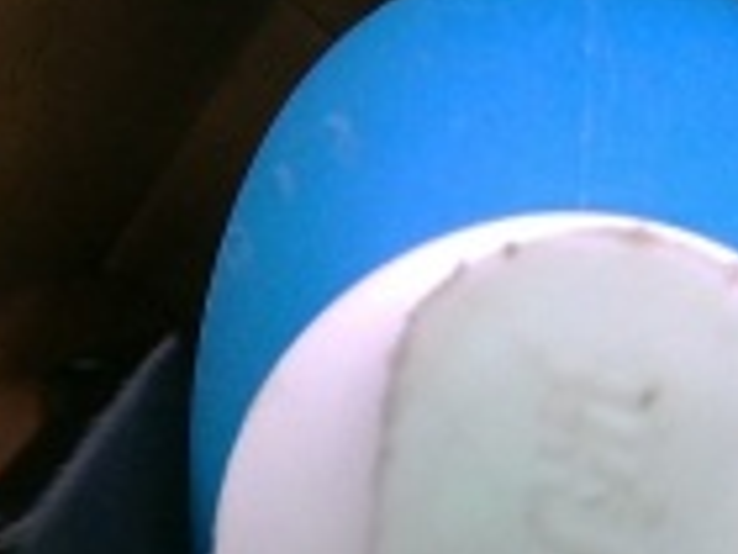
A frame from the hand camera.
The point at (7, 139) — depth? 15.7 centimeters or so.
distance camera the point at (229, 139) Roughly 24.5 centimeters.
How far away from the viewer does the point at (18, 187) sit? About 17.3 centimeters.
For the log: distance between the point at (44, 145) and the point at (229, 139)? roughly 7.5 centimeters
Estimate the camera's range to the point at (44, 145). 17.2 centimeters.
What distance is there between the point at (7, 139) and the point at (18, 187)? About 1.7 centimeters apart.
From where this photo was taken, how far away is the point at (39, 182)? The camera is 18.0 centimeters from the point at (39, 182).
